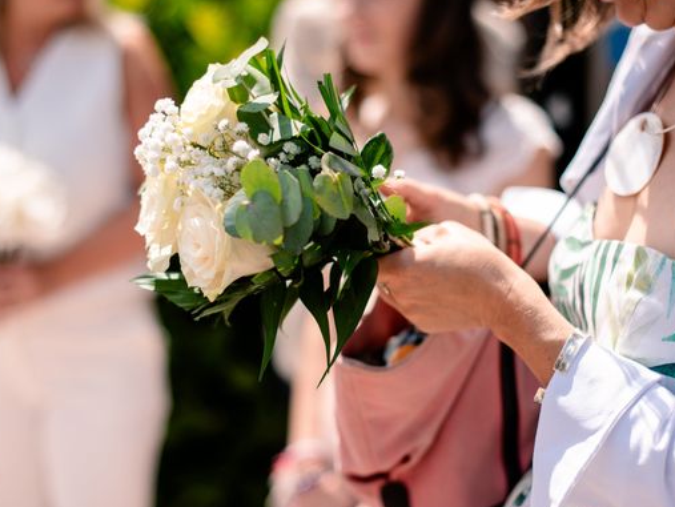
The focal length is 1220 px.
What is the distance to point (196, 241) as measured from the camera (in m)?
1.52

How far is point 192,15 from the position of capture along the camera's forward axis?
4.61 metres

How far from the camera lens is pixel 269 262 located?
1526mm

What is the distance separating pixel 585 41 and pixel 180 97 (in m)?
2.66

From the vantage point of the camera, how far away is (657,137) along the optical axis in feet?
5.93

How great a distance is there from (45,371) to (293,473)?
1049 millimetres

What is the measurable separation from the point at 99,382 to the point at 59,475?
0.99 feet

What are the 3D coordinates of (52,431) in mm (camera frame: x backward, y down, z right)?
(-3698, 544, -868)

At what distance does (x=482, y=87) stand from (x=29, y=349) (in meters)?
1.57

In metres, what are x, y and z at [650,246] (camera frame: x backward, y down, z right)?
(-1.70, -0.01, 0.44)

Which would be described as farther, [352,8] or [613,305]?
[352,8]

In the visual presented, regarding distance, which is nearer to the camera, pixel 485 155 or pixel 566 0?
pixel 566 0

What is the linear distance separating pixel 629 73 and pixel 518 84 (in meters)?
2.26

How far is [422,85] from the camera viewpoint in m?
3.23

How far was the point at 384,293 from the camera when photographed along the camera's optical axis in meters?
1.74

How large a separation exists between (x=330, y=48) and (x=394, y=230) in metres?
2.18

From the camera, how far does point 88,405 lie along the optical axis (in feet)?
12.1

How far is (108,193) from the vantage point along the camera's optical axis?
3.76 meters

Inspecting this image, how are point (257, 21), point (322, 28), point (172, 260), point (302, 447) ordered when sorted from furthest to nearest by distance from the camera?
1. point (257, 21)
2. point (322, 28)
3. point (302, 447)
4. point (172, 260)

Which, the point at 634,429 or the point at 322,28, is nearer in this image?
the point at 634,429

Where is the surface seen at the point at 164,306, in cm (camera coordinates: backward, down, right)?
(-449, 20, -64)

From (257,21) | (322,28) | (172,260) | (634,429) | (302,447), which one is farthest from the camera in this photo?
(257,21)

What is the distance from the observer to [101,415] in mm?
3702
